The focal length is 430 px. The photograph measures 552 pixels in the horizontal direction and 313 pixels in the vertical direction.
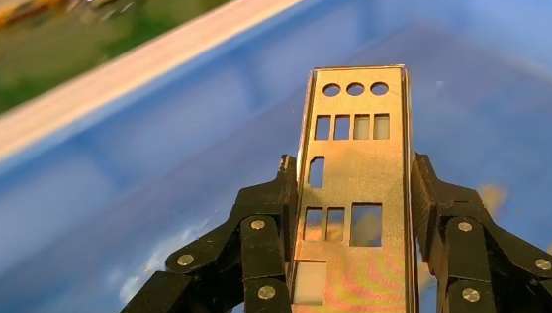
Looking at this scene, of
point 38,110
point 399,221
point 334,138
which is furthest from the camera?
point 38,110

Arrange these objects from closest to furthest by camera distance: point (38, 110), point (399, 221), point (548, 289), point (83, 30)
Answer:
point (548, 289) → point (399, 221) → point (38, 110) → point (83, 30)

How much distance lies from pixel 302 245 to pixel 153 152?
0.702 ft

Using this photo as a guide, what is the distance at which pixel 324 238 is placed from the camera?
0.150 m

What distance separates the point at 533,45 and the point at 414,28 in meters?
0.114

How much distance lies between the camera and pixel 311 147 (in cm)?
17.6

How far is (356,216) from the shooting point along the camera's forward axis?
0.152 metres

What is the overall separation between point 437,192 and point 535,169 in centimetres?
19.1

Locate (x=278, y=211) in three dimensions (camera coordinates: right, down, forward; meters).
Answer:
(0.001, 0.016, 0.127)

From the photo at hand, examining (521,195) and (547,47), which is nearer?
(521,195)

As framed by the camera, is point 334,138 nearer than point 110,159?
Yes

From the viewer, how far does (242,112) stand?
36.1 centimetres

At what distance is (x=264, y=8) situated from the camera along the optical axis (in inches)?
18.76

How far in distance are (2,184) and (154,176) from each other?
0.312ft

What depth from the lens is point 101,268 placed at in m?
0.304

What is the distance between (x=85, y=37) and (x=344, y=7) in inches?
81.35

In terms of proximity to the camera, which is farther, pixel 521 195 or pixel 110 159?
pixel 110 159

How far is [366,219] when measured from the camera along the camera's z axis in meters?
0.150

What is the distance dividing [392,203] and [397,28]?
0.995 ft

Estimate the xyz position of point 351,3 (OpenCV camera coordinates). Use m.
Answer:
(0.066, -0.131, 0.366)

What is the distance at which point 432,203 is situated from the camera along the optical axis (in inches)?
4.91

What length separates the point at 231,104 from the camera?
352mm

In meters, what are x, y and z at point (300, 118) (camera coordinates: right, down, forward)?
(0.021, -0.031, 0.359)
